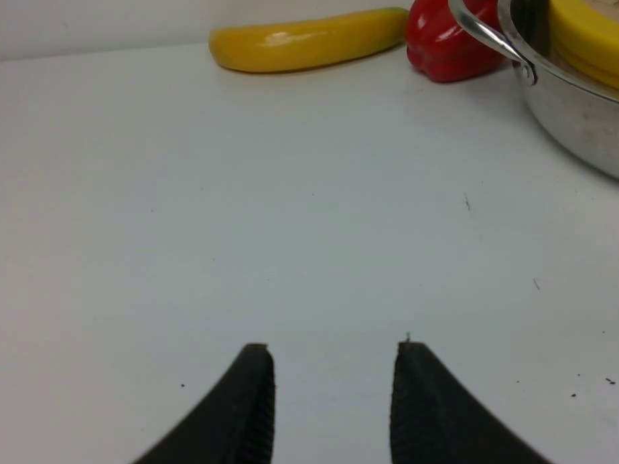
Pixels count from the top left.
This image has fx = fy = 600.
[request] Estimate the distance that separates the surface at x=87, y=20 and the surface at x=106, y=243. I need it in m.
[reply] 0.267
[request] Camera distance of the surface at x=11, y=430? I need it in m.
[reply] 0.266
[request] how far the surface at x=11, y=430 from the surface at x=430, y=234
I need it in m.
[reply] 0.226
[request] What's the camera depth reading for the surface at x=463, y=128? I need it in m.
[reply] 0.412
[request] Estimate the distance from the camera to the surface at x=430, y=234. I need it in m.
[reply] 0.337
[request] In this picture, how far from the camera is the surface at x=523, y=167? I need it in m.
[reply] 0.375
[request] Which is the far one, the surface at x=106, y=243 or the surface at x=87, y=20?
[reply] surface at x=87, y=20
[request] What distance separates the surface at x=148, y=276 from the camera? I need it in m.
[reply] 0.330
